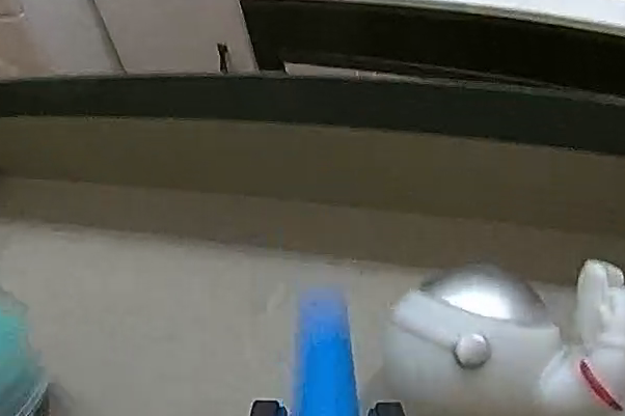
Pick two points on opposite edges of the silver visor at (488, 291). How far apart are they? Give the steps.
True span ≈ 2.7 cm
Edge pixels: (430, 278), (546, 304)
Span in pixels = sqrt((546 - 430)^2 + (304 - 278)^2) = 119 px
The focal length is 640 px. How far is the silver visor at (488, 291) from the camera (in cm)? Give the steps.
Distance from the camera = focal length * true span / span in pixels = 640 * 2.7 / 119 = 14.5 cm
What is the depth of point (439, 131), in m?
0.180
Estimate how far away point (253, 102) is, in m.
0.192
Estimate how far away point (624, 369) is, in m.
0.123
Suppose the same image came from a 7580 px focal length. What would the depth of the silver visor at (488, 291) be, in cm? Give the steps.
Distance from the camera = focal length * true span / span in pixels = 7580 * 2.7 / 119 = 172.0 cm
